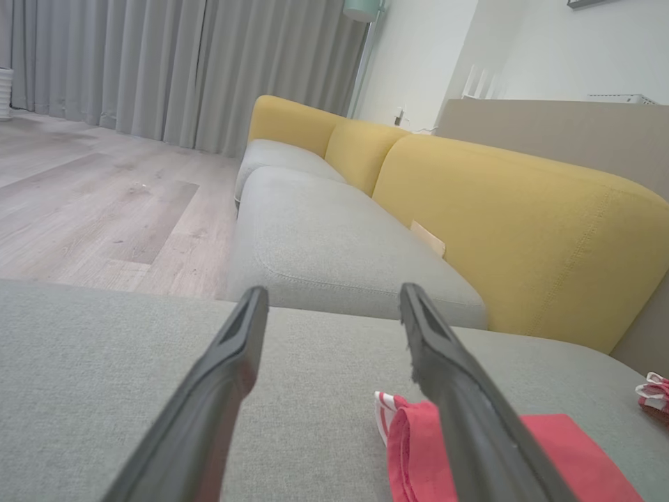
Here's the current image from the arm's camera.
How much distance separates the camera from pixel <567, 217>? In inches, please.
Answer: Around 27.6 in.
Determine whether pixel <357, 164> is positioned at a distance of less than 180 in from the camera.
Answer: Yes.
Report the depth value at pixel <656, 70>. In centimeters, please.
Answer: Pixel <656, 70> sits about 109.5 cm away.
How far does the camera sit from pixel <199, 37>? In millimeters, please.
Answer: Estimated at 3105 mm.
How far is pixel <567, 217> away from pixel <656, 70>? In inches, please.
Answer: Straight line: 34.5 in.
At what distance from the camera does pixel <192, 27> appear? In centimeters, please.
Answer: It's about 305.8 cm away.
